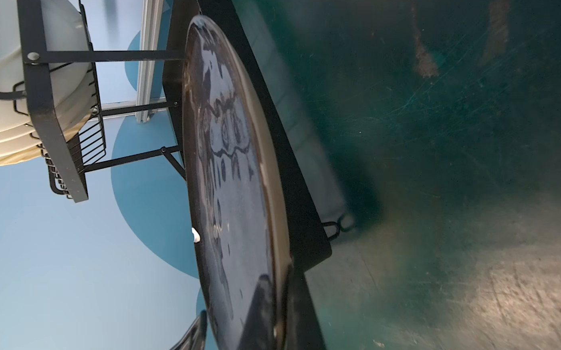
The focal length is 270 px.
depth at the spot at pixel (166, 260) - 83 centimeters
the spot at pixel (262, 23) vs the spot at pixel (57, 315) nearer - the spot at pixel (262, 23)
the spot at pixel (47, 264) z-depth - 70 centimeters
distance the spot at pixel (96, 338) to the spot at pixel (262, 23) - 82 centimeters
